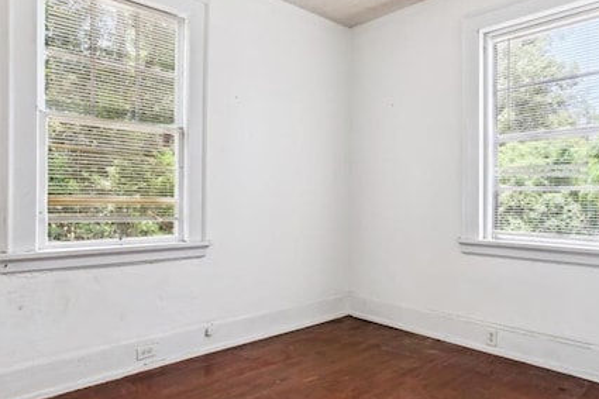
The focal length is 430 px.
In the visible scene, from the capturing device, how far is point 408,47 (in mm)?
3850

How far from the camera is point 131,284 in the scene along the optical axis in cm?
298

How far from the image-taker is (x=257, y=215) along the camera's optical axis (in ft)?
12.1

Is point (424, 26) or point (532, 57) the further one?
point (424, 26)

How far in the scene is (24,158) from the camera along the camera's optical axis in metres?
2.56

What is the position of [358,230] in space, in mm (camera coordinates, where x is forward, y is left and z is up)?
(4328, -602, -309)

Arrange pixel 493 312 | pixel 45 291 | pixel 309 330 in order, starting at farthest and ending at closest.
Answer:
pixel 309 330 → pixel 493 312 → pixel 45 291

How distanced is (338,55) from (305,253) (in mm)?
1987

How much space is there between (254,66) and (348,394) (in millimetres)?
2577

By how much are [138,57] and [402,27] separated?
7.52 feet

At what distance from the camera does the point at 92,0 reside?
2832 millimetres

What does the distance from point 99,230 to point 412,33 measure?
300 centimetres

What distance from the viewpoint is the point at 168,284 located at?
3.14m

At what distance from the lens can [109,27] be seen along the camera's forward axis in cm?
290

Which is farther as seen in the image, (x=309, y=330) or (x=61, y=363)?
(x=309, y=330)

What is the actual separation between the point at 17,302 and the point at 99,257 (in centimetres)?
47

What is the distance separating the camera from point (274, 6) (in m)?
3.76

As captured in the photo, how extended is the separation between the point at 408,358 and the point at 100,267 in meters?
2.20

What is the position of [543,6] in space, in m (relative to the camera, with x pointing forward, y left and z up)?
(2.94, -1.72, 1.36)

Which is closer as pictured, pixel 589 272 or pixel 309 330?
pixel 589 272

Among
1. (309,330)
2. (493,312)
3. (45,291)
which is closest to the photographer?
(45,291)

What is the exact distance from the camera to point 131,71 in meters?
2.99

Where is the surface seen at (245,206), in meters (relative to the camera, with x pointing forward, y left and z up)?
(3.61, 0.43, -0.06)
